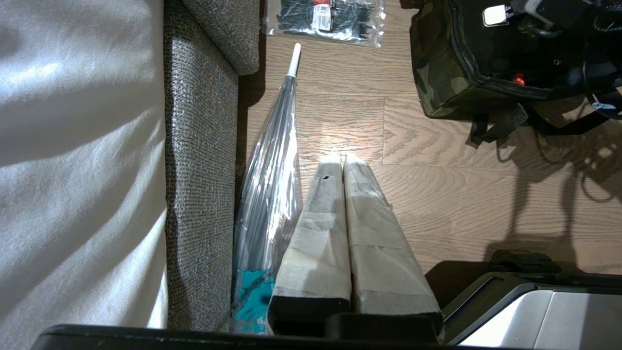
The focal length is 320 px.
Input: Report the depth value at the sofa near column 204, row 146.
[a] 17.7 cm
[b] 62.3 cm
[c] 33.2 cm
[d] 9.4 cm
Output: c
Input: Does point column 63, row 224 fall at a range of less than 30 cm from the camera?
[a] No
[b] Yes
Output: b
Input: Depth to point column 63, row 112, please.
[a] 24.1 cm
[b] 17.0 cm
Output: b
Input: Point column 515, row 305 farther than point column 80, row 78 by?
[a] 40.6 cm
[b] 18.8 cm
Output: b
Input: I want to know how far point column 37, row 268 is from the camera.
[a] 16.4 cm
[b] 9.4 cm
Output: a
